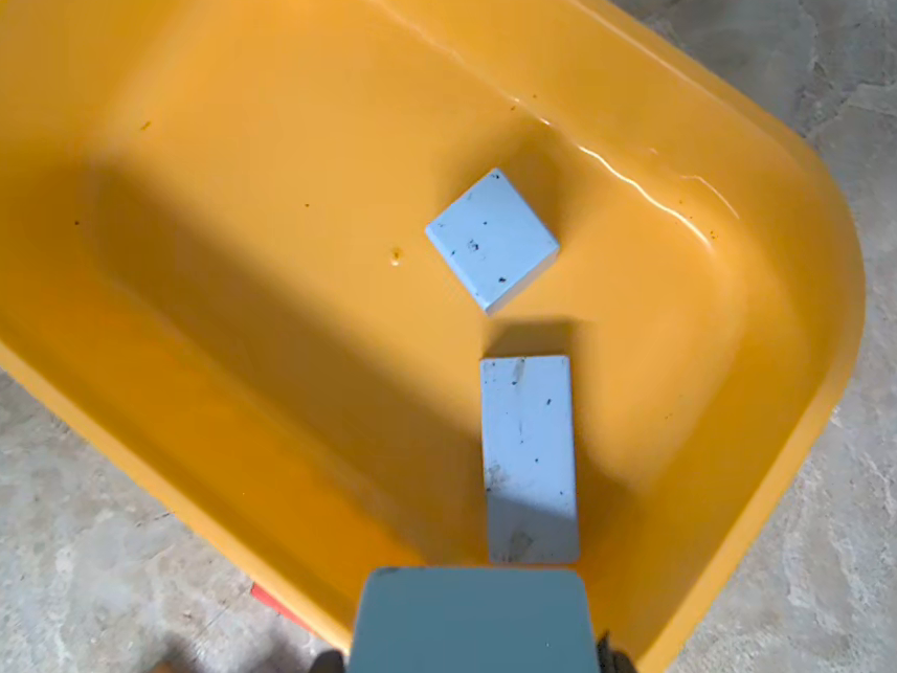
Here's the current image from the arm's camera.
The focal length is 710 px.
Does the light blue cube at pixel (494, 246) stay within the width that fits between gripper fingers opened to 7 cm?
Options: No | Yes
Answer: Yes
Camera directions only: what left/right, up/down and forward/back move takes the light blue cube at pixel (494, 246) to the blue block at pixel (522, 385)?
Options: right 0.9 cm, down 3.9 cm, forward 1.2 cm | right 0.9 cm, up 3.9 cm, forward 1.2 cm
Answer: right 0.9 cm, down 3.9 cm, forward 1.2 cm
